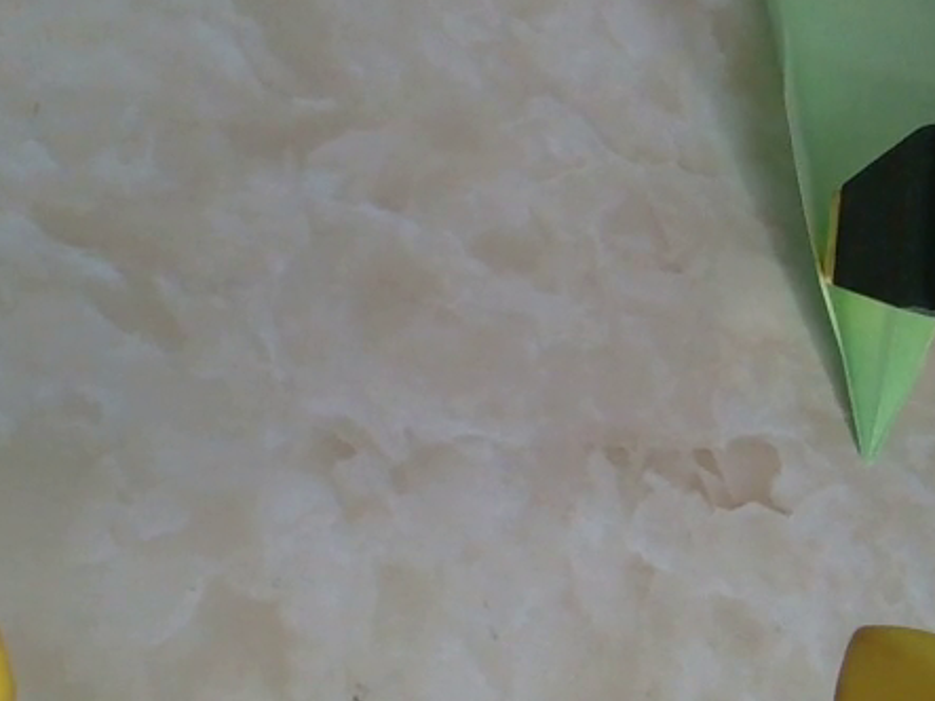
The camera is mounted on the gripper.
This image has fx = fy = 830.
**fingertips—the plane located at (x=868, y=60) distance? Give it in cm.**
38.0

